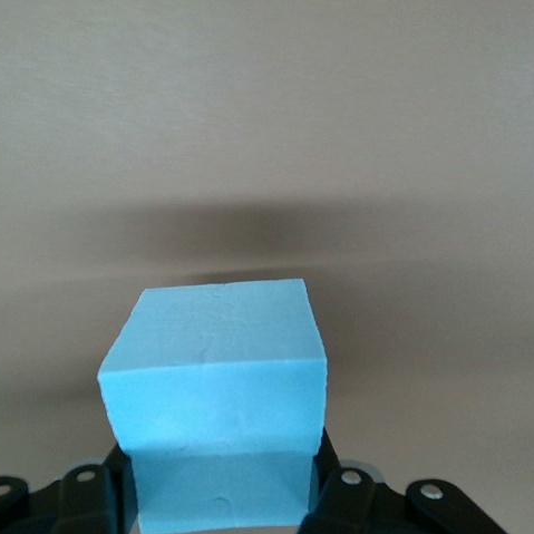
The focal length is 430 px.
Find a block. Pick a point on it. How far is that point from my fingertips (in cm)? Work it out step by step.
Where the fingertips would meet: at (228, 435), depth: about 16.4 cm
Block: at (213, 370), depth: about 12.0 cm
Ahead = object depth - fingertip depth = 12.0 - 16.4 = -4.4 cm
Right of the fingertips: about -0.1 cm
Down from the fingertips: about -3.5 cm
Straight-line distance = sqrt(ahead^2 + right^2 + down^2) = sqrt((-4.4)^2 + (-0.1)^2 + (-3.5)^2) = 5.6 cm
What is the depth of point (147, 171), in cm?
22.1
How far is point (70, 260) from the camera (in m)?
0.228
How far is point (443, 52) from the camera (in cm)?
22.2
